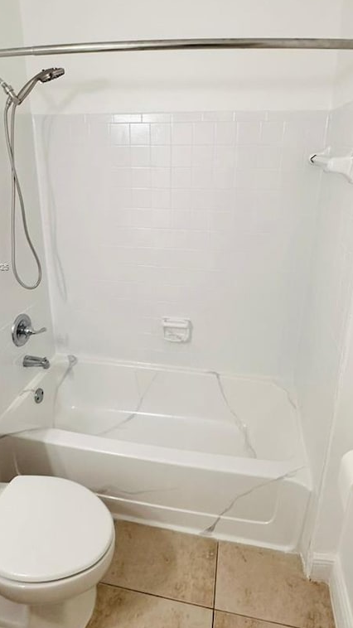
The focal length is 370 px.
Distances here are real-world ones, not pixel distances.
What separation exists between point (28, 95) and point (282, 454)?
194 centimetres

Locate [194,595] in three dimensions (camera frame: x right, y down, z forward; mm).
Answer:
(59, 970, 1452)

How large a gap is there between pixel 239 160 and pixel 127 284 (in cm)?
82

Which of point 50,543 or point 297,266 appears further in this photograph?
point 297,266

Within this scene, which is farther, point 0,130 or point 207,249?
point 207,249

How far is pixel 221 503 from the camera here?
1.55 m

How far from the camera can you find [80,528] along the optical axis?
1.21 m

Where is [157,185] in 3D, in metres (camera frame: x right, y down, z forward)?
(-0.09, -0.61, 1.67)

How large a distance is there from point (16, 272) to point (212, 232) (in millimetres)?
915

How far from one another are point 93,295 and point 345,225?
4.18 feet

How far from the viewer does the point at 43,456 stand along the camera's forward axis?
1.58 m

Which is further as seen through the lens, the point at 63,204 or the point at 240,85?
the point at 63,204

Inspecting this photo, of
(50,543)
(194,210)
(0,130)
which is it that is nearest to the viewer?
(50,543)

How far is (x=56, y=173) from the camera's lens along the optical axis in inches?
67.7

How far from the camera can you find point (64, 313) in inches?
81.2

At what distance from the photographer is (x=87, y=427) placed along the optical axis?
2.06 metres

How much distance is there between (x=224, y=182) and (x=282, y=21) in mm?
647

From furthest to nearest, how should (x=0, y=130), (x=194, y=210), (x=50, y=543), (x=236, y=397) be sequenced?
(x=236, y=397) > (x=194, y=210) > (x=0, y=130) > (x=50, y=543)

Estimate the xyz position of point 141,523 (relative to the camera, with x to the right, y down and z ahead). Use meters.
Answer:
(-0.15, 0.86, 1.69)

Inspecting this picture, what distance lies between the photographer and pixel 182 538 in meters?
1.64

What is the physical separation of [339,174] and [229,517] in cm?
136

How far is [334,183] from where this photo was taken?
1.37m

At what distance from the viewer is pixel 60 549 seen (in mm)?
1149
